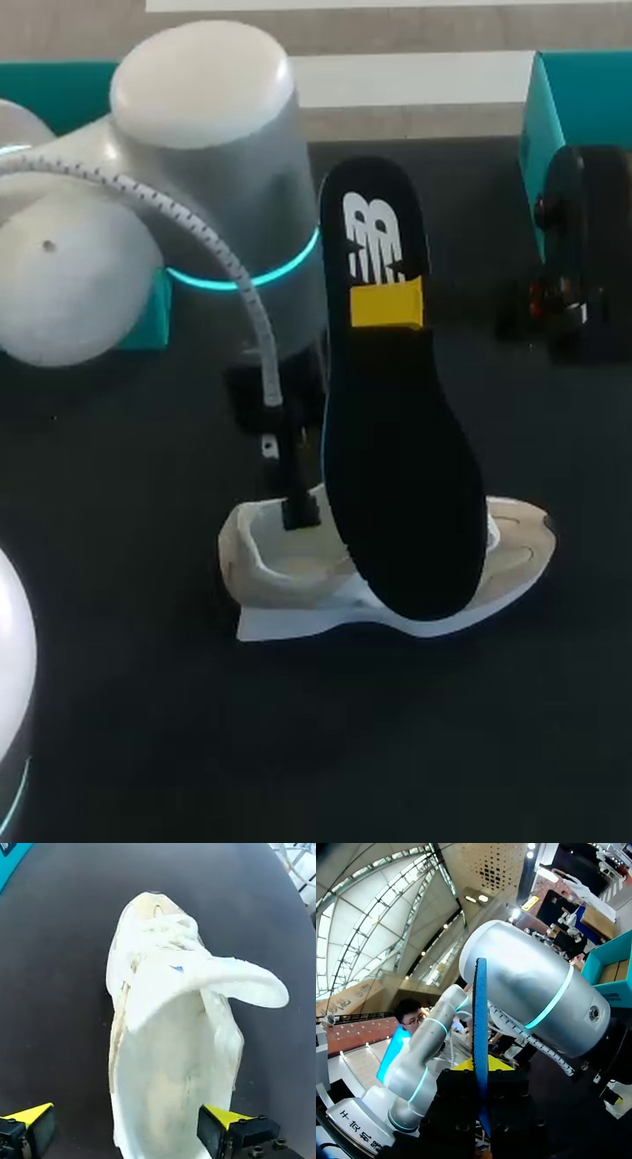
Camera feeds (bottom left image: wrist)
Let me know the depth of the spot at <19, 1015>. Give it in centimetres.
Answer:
19.8
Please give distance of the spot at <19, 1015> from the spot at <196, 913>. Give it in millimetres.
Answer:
274
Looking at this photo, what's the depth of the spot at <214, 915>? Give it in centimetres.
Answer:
28.2
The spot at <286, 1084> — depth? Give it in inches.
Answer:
9.2
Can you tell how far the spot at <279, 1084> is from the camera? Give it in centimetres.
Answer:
23.2
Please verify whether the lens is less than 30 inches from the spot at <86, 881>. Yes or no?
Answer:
yes
